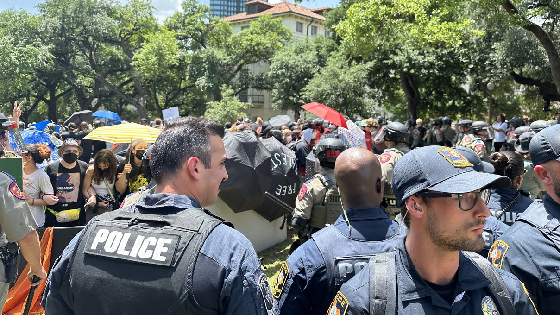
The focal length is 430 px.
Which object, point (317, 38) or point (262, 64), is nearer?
point (317, 38)

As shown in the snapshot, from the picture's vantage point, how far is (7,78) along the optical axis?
27.9m

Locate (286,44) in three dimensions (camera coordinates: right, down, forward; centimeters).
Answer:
(53, -995, 3772)

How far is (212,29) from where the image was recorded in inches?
1401

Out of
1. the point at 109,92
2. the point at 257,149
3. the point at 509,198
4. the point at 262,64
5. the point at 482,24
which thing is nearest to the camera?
the point at 509,198

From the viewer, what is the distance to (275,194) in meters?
6.54

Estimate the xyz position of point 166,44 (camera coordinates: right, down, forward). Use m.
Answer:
(-8.27, -8.23, 31.06)

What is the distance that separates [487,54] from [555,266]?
22.7 metres

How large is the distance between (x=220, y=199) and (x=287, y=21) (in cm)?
4603

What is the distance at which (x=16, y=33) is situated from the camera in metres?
29.6

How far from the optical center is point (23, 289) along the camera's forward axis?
5101mm

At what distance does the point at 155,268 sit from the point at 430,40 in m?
10.9

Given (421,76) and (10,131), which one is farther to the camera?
(421,76)

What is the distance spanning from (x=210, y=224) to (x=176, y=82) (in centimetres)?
3462

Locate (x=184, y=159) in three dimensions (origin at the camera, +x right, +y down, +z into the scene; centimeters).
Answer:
(-44, 1, 199)

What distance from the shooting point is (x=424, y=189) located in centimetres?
169

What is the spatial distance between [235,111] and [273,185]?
78.4 ft

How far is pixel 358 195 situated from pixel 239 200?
11.8 feet

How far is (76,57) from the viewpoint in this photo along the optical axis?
34590 millimetres

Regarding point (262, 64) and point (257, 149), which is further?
point (262, 64)

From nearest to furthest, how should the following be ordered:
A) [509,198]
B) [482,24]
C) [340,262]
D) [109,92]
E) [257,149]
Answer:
1. [340,262]
2. [509,198]
3. [257,149]
4. [482,24]
5. [109,92]

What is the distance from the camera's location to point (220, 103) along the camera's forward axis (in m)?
30.4

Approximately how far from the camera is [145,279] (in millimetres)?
1663
